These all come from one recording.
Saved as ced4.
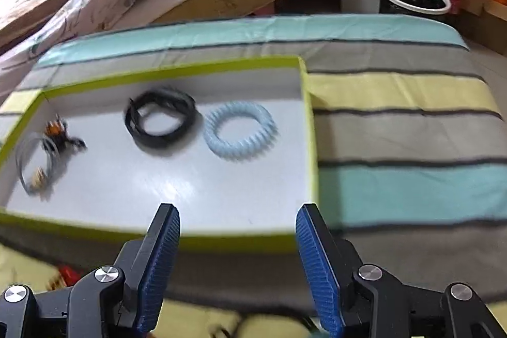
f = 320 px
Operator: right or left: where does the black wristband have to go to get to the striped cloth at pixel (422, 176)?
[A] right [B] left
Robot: [A]
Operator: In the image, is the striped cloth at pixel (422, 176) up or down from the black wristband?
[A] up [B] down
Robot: [B]
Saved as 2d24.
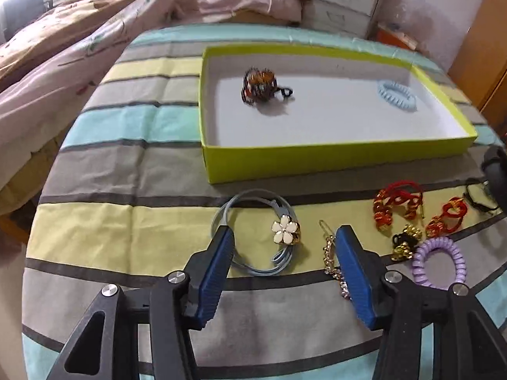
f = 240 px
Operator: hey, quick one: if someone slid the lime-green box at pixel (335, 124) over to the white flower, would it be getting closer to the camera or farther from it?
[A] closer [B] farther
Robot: [A]
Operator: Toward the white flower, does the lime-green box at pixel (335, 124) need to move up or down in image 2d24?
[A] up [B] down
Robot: [B]
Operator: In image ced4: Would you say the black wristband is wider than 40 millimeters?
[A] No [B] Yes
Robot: [B]
